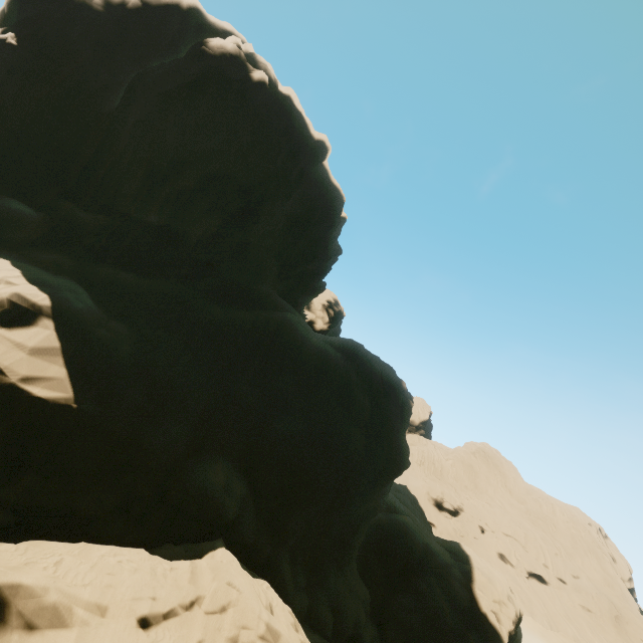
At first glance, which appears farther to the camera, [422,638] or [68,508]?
[422,638]

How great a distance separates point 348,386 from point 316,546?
40.2 feet

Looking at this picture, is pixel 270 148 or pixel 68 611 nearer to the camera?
pixel 68 611

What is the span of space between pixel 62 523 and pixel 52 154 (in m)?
22.8

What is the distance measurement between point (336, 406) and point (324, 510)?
758cm

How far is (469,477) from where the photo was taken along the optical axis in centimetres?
7262

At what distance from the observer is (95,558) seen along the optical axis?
33.8 ft

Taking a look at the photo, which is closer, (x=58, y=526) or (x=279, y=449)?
(x=58, y=526)

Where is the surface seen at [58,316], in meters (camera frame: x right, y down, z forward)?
(-13.14, -0.23, 16.08)

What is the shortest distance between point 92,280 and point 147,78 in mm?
14227

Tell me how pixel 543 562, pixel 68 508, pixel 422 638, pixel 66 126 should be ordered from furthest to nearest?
1. pixel 543 562
2. pixel 422 638
3. pixel 66 126
4. pixel 68 508

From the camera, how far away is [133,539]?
637 inches

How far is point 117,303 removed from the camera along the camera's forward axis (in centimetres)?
2061

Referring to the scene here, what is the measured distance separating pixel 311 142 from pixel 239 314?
1967cm

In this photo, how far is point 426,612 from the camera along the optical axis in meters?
25.9

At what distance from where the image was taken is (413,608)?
86.0 feet

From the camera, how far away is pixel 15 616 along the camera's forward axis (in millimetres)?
7531

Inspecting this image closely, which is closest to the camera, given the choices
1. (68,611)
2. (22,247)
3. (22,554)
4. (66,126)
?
(68,611)

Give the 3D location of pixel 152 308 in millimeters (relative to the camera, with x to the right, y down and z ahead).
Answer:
(-11938, -886, 22672)

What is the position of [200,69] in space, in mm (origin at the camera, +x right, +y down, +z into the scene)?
(-8520, -17711, 22625)

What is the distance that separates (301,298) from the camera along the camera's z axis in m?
41.6

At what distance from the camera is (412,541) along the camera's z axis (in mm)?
31500

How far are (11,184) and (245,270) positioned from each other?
16.4 meters
